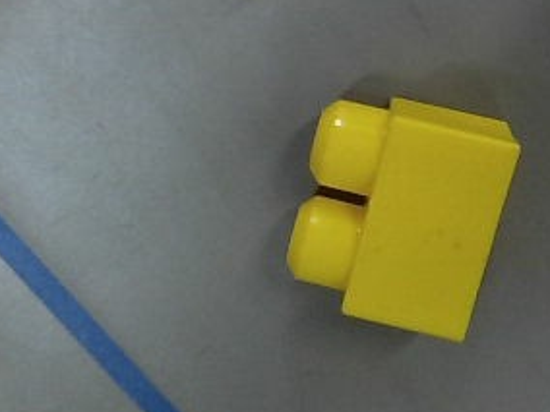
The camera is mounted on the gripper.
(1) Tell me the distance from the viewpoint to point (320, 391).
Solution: 12.4 inches
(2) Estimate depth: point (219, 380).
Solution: 12.5 inches
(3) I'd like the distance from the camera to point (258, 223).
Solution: 11.7 inches
